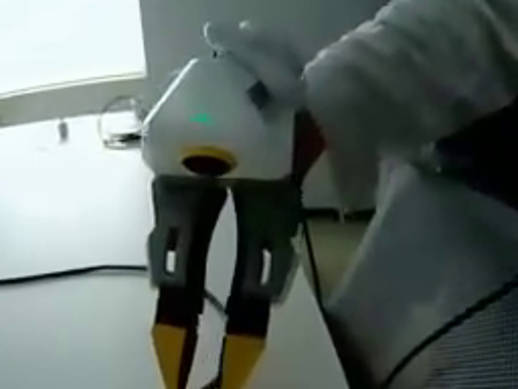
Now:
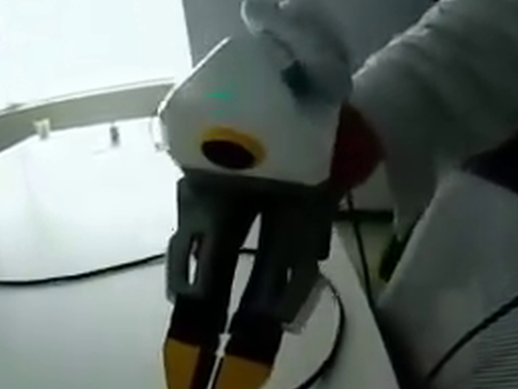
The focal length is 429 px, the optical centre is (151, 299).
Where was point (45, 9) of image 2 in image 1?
[1, 3]
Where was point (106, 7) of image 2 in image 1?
[62, 2]
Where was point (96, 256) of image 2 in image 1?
[43, 255]
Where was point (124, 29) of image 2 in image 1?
[79, 25]
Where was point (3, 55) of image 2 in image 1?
out of view
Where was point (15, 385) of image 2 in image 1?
out of view
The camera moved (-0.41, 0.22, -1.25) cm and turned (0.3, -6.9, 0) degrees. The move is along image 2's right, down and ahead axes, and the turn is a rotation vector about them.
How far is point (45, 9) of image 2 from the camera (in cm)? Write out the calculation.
In image 1: (1, 3)
Lens distortion: too large to triangulate
Depth ≈ 212.5 cm
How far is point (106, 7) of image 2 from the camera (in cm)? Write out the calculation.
In image 1: (62, 2)
Lens distortion: too large to triangulate
Depth ≈ 205.5 cm
